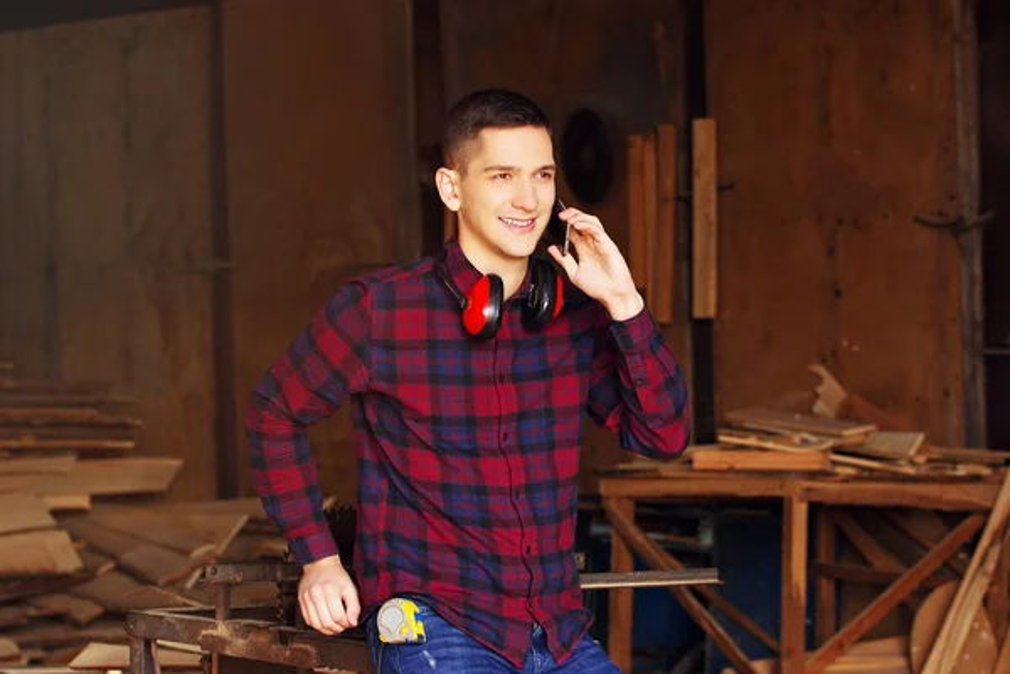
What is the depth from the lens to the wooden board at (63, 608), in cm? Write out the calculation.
Edge pixels: (34, 599), (99, 617)
Real span across the line of sight ≈ 34.6 cm
Span in pixels = sqrt((99 - 34)^2 + (617 - 599)^2) = 67 px
Focal length ≈ 1510 px
Distance from the camera = focal length * real span / span in pixels = 1510 * 34.6 / 67 = 779.8 cm
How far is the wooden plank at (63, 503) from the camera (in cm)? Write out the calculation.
Edge pixels: (45, 503), (91, 501)
Real span across the line of sight ≈ 26.1 cm
Span in pixels = sqrt((91 - 45)^2 + (503 - 501)^2) = 46 px
Distance from the camera = focal length * real span / span in pixels = 1510 * 26.1 / 46 = 856.8 cm
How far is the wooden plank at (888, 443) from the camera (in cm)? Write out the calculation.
Edge pixels: (842, 447), (919, 450)
Real span across the line of sight ≈ 35.5 cm
Span in pixels = sqrt((919 - 842)^2 + (450 - 447)^2) = 77 px
Distance from the camera = focal length * real span / span in pixels = 1510 * 35.5 / 77 = 696.2 cm
